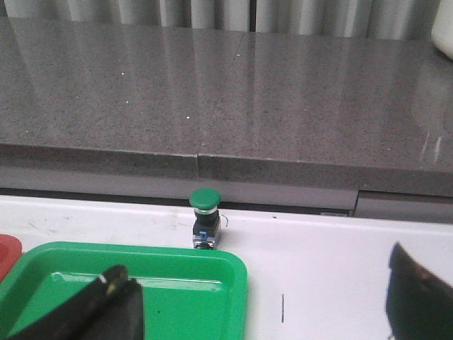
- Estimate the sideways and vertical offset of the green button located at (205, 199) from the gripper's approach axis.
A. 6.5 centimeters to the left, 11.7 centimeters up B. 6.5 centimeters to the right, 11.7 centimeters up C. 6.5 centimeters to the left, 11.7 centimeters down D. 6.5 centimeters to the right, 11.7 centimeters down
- C
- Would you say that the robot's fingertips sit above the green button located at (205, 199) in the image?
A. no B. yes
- A
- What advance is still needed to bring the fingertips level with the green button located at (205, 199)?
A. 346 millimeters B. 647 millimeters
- A
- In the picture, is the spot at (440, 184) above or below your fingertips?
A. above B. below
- A
